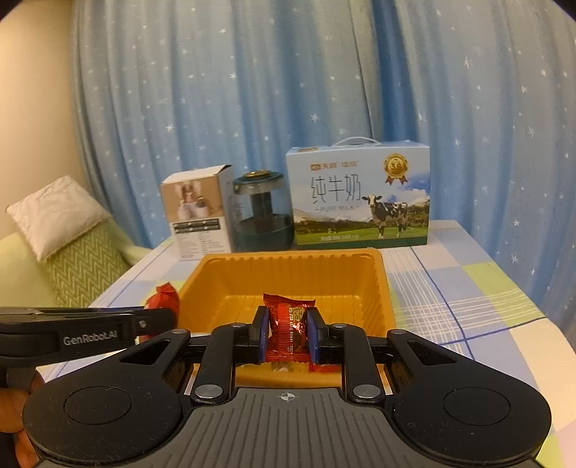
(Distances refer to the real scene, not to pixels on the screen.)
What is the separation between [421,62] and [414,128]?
180mm

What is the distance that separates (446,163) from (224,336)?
0.72m

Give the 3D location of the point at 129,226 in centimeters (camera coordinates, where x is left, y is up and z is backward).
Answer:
(87.1, 12.1, -129.6)

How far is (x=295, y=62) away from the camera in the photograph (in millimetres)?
668

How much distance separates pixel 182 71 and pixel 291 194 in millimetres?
714

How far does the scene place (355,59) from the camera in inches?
20.16

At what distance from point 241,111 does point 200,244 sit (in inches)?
18.27

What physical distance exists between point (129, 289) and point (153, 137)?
2.639ft

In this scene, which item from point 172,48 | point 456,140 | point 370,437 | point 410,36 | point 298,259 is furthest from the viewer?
point 172,48

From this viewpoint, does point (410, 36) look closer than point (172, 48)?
Yes

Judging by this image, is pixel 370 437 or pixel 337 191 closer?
pixel 370 437

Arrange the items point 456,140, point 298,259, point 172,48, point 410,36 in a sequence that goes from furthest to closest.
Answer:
1. point 172,48
2. point 456,140
3. point 410,36
4. point 298,259

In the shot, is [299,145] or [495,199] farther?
[299,145]

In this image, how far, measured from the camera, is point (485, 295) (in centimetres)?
34.2

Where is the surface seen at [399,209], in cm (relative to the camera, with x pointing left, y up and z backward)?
(-21.7, 7.7, -49.1)

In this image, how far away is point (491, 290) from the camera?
1.133ft

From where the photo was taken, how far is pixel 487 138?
0.50 metres

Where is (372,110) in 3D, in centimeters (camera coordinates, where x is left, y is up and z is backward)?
(-20.4, 33.3, -56.4)

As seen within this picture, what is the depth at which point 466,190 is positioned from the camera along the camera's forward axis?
0.60m

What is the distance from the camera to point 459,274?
40.2 centimetres

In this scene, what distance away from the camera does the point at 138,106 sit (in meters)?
0.95

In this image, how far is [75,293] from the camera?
0.89 m

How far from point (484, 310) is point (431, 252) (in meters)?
0.19
